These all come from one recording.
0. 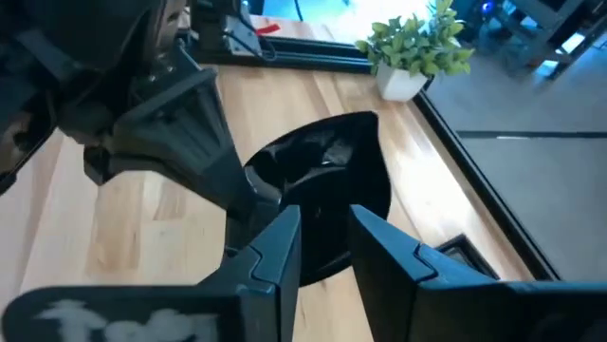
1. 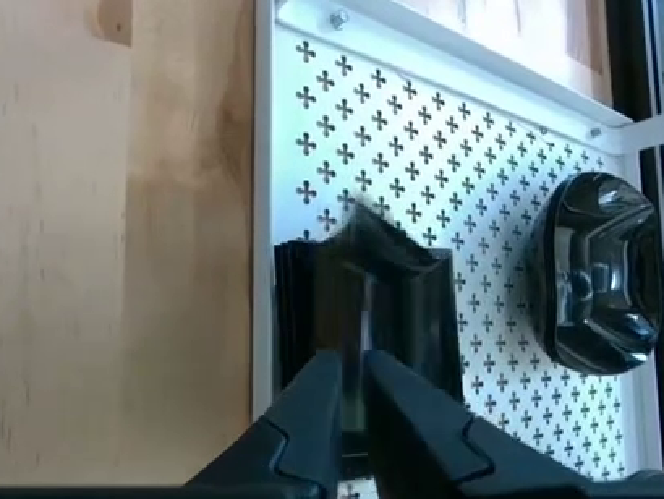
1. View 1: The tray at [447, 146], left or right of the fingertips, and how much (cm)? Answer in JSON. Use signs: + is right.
{"right_cm": 4.3}
